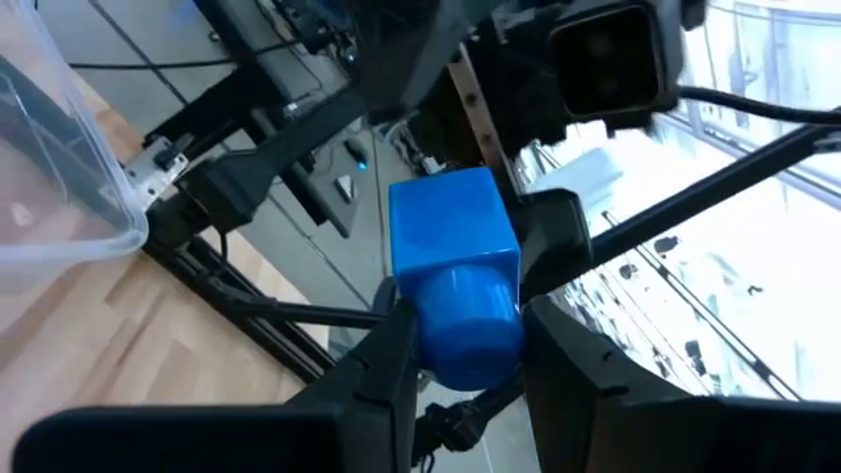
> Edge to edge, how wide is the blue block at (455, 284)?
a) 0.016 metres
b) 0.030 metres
b
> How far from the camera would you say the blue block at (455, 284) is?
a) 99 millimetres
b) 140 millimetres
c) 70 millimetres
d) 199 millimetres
a
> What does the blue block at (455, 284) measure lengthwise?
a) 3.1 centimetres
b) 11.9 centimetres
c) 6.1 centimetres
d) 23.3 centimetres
c
